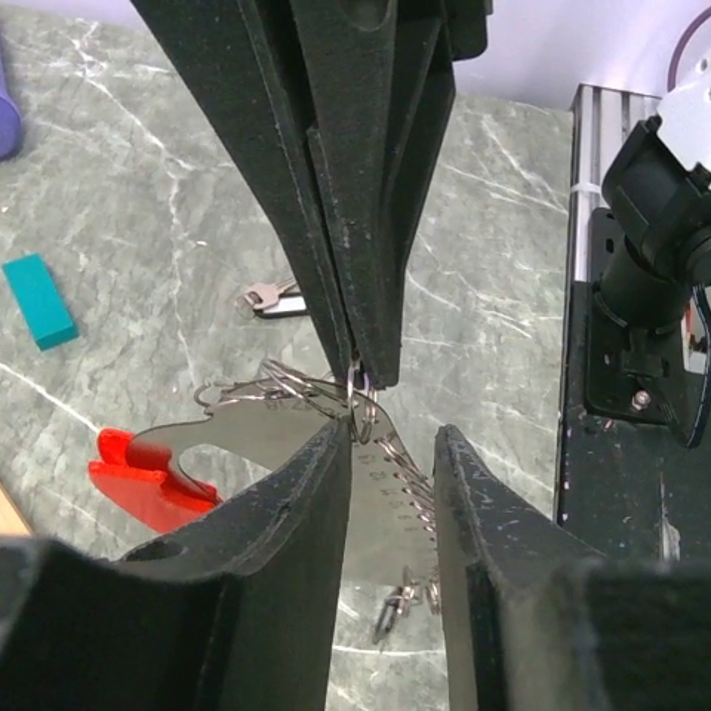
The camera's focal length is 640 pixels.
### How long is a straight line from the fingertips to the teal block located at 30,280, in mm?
391 millimeters in a straight line.

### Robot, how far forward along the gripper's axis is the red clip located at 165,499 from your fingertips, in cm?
Estimated 0.6 centimeters.

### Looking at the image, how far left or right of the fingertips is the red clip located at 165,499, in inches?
Best guess: 2.7 inches left.

